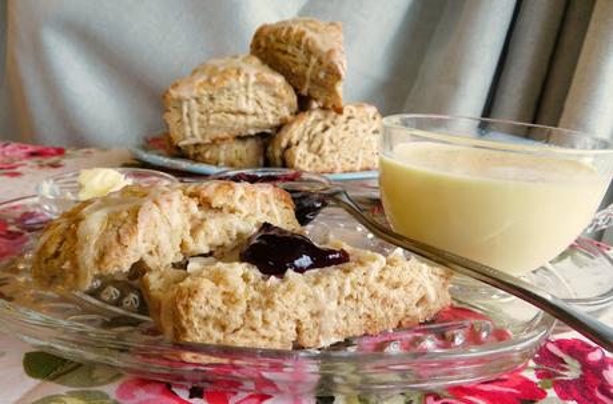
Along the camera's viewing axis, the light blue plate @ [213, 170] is 575 millimeters out.
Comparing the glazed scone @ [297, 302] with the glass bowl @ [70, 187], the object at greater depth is the glass bowl.
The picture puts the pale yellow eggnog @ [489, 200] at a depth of 376 millimeters.
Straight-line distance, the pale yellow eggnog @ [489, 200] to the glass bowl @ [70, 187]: 216 millimeters.
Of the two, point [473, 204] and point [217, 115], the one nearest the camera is point [473, 204].
